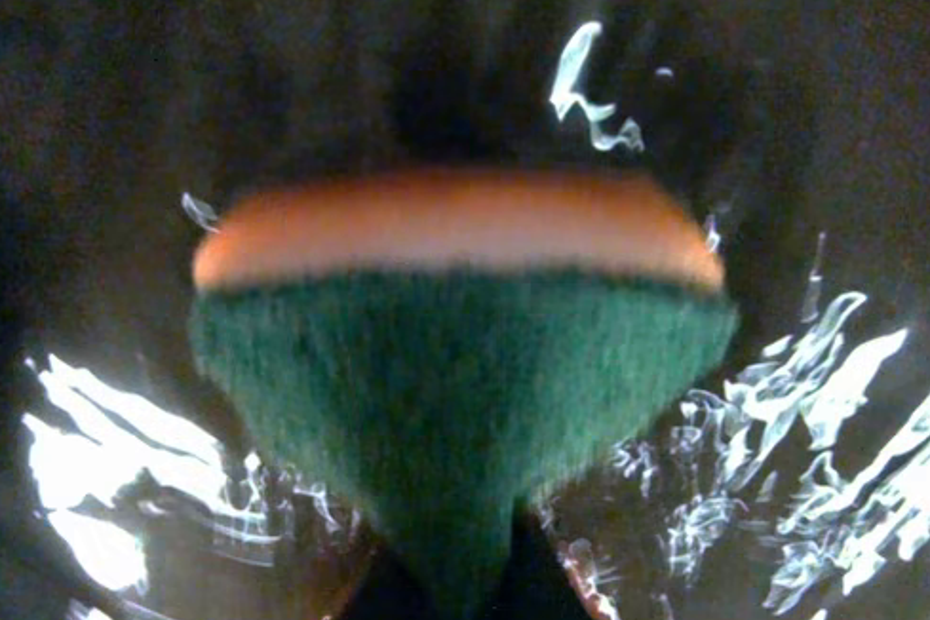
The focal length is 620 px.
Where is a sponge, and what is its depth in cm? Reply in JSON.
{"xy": [461, 387], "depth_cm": 7.7}
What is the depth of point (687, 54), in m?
0.07
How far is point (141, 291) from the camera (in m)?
0.09
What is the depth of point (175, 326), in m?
0.09
